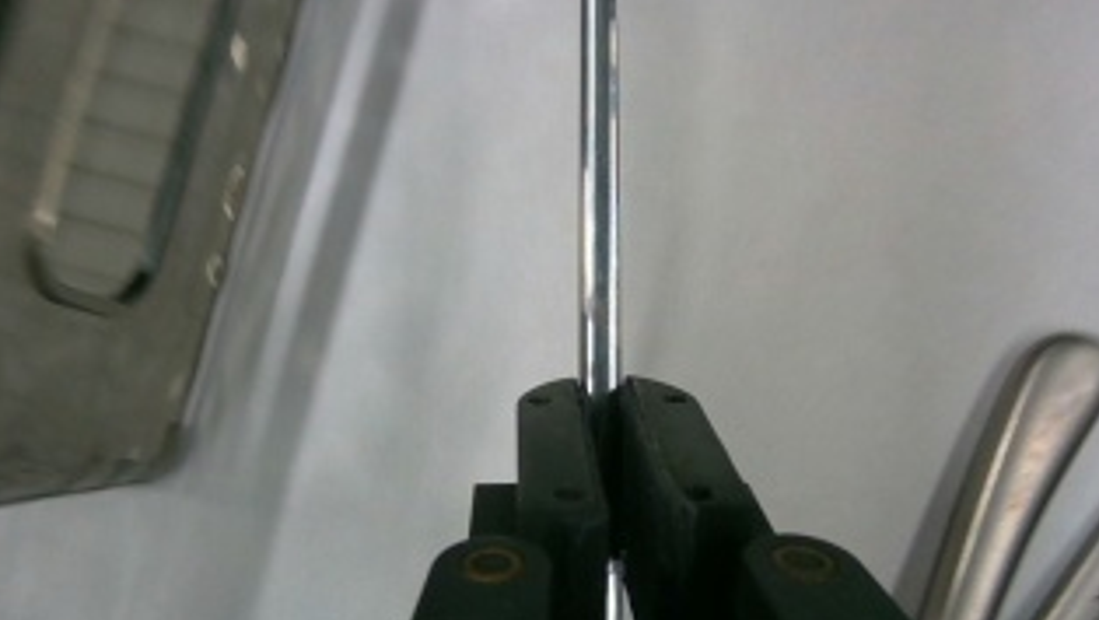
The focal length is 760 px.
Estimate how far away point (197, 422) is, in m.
0.16
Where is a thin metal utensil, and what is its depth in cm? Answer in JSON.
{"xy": [1062, 380], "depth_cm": 15.6}
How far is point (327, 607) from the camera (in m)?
0.15
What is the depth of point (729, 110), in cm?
16.0
